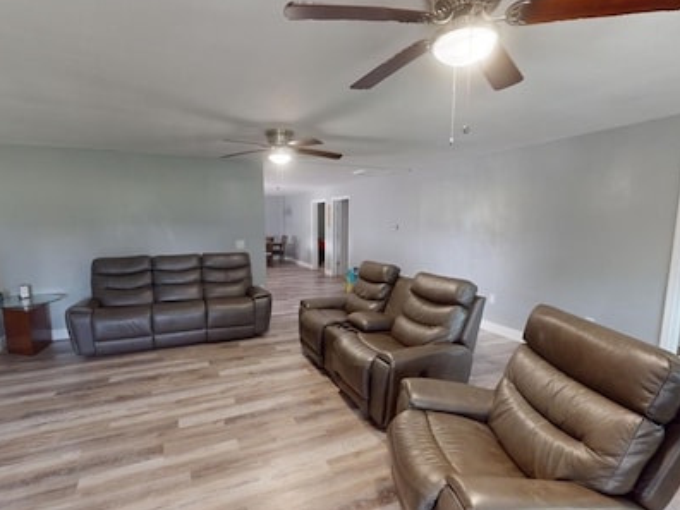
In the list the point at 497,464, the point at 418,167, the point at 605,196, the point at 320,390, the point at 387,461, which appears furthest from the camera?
the point at 418,167

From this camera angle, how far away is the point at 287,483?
1939 mm

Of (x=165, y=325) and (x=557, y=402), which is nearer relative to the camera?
(x=557, y=402)

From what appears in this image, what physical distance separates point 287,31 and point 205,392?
2572 millimetres

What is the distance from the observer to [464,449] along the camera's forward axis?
159cm

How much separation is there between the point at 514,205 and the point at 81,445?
4.61 meters

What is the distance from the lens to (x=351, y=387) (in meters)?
2.62

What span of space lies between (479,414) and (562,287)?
8.85ft

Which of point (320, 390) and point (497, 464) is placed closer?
point (497, 464)

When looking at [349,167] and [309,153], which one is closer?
[309,153]

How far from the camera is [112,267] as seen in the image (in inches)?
159

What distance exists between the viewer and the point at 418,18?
1282mm

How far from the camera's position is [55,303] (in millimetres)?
4173

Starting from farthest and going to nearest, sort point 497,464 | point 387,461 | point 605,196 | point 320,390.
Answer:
point 605,196 → point 320,390 → point 387,461 → point 497,464

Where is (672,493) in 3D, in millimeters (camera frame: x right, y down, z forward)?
(1057, 765, 1209)

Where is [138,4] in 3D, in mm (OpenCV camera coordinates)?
(-813, -1000, 1489)

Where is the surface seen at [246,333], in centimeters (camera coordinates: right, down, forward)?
(-108, 91, 416)

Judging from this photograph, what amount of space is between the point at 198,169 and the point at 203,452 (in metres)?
3.60

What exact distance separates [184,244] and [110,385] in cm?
218

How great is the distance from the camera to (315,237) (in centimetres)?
991

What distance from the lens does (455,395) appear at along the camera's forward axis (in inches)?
76.1

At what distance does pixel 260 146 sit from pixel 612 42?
3032 mm

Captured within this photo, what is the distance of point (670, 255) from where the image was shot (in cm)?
316
